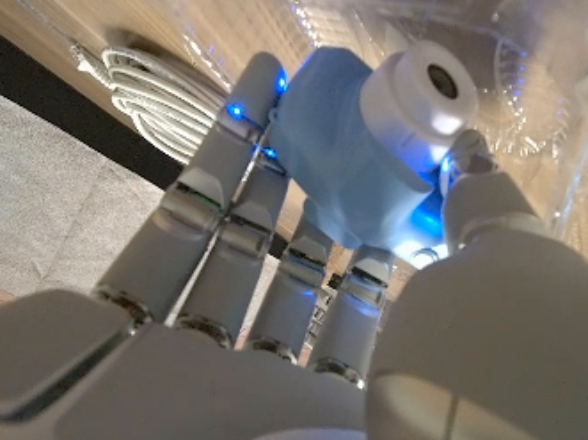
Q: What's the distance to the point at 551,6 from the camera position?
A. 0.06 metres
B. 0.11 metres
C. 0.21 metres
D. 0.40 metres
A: B. 0.11 metres
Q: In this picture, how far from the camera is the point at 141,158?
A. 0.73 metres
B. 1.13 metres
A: A. 0.73 metres
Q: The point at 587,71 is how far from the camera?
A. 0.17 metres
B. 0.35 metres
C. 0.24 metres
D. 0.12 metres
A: D. 0.12 metres
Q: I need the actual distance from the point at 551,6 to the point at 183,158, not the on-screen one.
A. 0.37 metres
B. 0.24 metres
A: A. 0.37 metres
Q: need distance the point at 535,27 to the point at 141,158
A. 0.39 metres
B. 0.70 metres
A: B. 0.70 metres
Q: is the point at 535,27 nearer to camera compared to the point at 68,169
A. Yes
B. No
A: A. Yes
